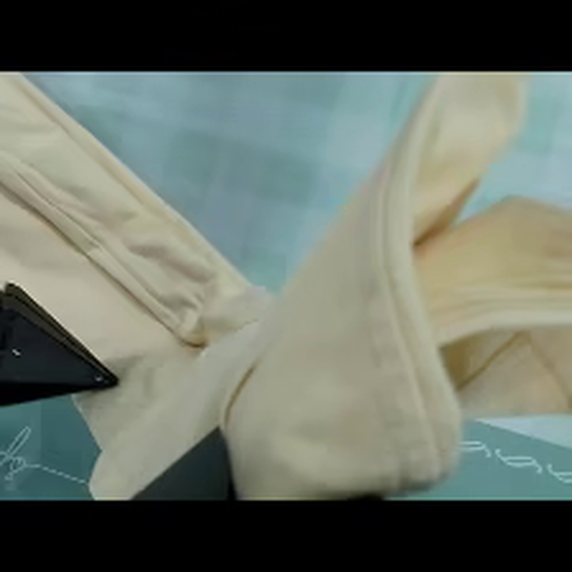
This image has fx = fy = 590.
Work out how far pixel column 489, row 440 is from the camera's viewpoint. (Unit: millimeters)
420 millimeters.
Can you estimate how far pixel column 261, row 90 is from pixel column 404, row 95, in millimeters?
107 millimeters.
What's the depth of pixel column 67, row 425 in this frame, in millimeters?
466 millimeters.
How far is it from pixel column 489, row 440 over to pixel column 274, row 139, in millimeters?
274 millimeters.
